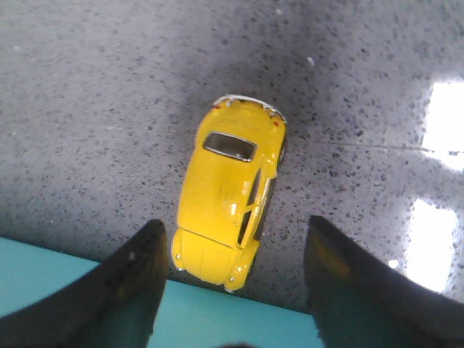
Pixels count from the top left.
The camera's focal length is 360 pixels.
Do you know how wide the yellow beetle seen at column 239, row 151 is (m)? 0.048 m
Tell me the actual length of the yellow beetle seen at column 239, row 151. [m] 0.102 m
